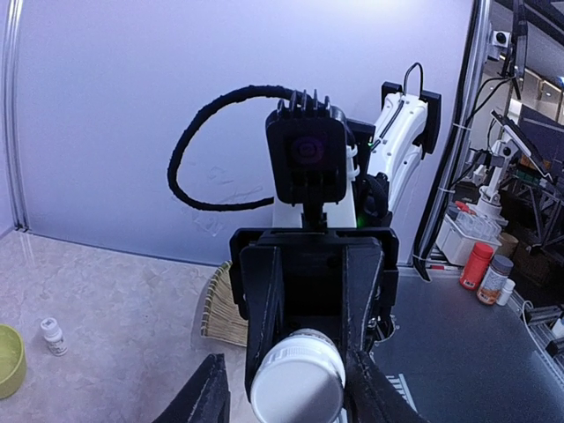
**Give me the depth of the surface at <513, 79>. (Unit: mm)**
About 428 millimetres from the camera.

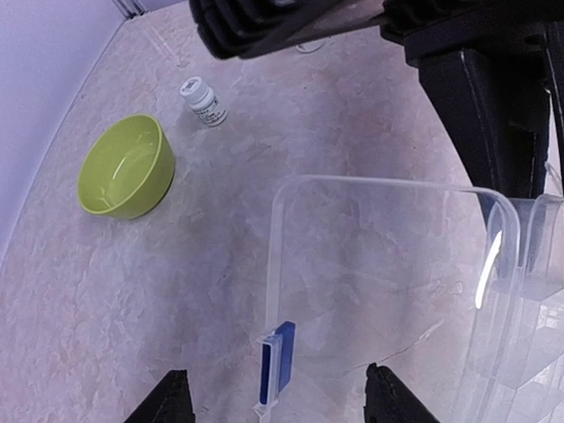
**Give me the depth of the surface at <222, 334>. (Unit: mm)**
About 265 millimetres from the camera.

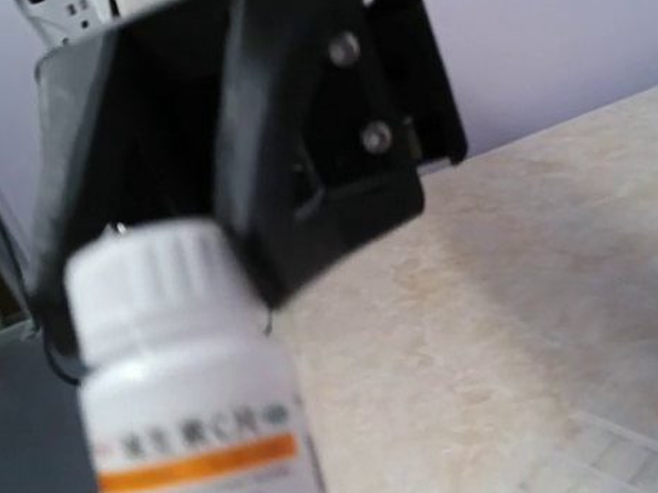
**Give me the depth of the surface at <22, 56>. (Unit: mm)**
About 751 millimetres from the camera.

